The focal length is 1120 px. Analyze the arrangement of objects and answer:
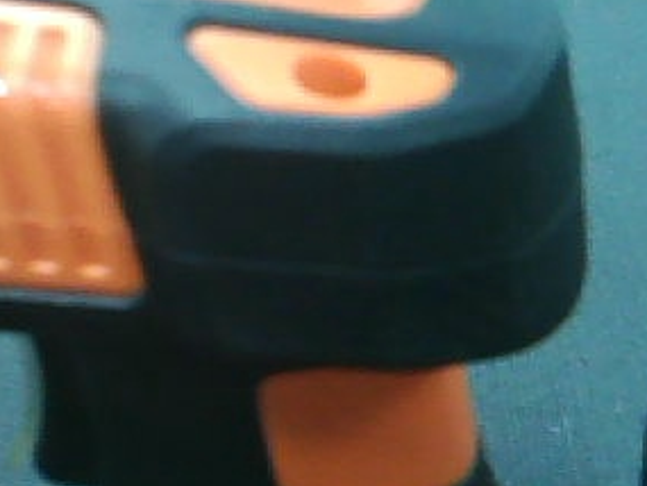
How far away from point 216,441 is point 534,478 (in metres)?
0.17

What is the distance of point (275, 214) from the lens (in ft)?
0.32

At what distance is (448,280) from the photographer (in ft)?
0.33

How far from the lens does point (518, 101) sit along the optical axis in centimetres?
9.9

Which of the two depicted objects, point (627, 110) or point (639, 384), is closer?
point (639, 384)

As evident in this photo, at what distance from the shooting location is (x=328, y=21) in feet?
0.33

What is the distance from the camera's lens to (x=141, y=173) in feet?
0.31

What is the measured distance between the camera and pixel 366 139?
94 mm

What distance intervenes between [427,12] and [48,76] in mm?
36

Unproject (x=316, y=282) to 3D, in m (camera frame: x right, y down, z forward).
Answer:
(-0.001, 0.003, 0.100)

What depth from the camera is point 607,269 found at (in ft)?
1.18

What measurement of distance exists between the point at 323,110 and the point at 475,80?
1.4cm

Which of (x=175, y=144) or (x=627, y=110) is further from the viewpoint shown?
(x=627, y=110)

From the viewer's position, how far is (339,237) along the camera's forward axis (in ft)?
0.32

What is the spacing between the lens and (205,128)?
0.307ft

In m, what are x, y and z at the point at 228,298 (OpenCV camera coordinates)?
(-0.009, 0.005, 0.101)

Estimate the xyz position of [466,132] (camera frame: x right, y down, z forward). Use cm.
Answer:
(1.2, -0.9, 9.6)

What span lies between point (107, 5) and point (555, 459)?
21.7 centimetres

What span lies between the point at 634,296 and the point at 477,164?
0.852 feet

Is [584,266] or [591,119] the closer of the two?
[584,266]

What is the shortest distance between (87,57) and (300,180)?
2.2 cm

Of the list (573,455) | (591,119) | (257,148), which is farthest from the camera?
(591,119)

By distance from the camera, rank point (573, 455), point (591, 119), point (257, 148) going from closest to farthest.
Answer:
point (257, 148)
point (573, 455)
point (591, 119)
